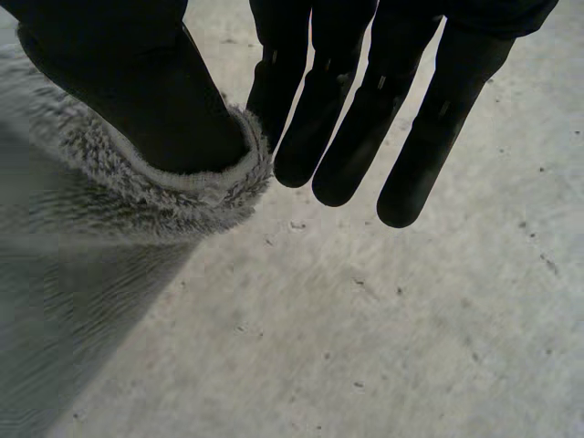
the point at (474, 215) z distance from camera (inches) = 24.5
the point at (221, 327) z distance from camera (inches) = 20.6
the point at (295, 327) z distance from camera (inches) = 20.9
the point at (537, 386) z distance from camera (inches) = 20.8
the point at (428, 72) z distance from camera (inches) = 28.5
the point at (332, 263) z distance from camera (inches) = 22.4
